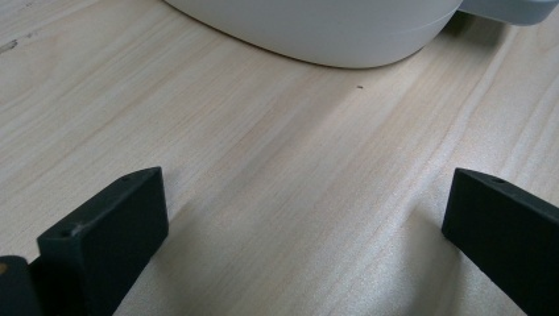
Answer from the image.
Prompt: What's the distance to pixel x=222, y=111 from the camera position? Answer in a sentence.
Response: In this image, the depth of pixel x=222, y=111 is roughly 0.121 meters.

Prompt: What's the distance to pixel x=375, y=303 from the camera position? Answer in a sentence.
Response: In this image, the depth of pixel x=375, y=303 is roughly 0.089 meters.

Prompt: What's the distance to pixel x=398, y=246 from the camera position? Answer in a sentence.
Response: In this image, the depth of pixel x=398, y=246 is roughly 0.097 meters.

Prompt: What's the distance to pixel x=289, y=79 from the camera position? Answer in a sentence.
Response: In this image, the depth of pixel x=289, y=79 is roughly 0.129 meters.

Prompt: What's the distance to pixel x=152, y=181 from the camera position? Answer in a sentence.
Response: In this image, the depth of pixel x=152, y=181 is roughly 0.079 meters.

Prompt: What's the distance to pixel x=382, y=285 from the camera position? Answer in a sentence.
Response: In this image, the depth of pixel x=382, y=285 is roughly 0.091 meters.

